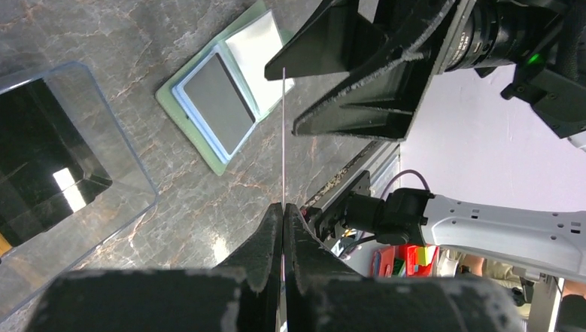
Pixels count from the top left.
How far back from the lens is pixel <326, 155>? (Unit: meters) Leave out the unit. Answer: 0.517
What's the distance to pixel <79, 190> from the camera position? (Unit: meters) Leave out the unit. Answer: 0.227
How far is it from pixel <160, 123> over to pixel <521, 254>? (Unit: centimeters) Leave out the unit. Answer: 44.7
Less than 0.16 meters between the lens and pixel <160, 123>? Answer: No.
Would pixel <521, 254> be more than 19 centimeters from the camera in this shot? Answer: Yes.
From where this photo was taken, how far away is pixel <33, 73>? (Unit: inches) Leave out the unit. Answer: 7.8
